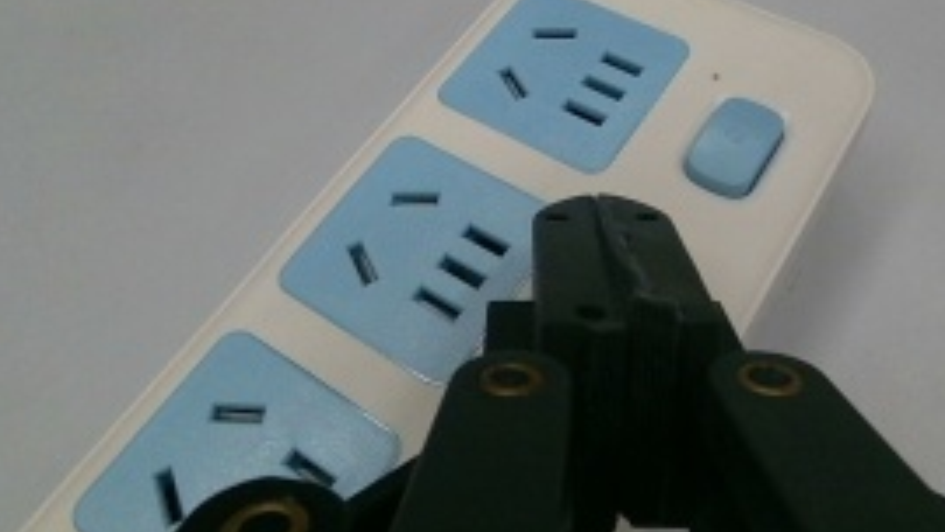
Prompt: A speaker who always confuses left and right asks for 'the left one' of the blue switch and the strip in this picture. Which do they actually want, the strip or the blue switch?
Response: the blue switch

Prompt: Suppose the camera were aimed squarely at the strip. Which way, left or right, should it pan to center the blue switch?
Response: right

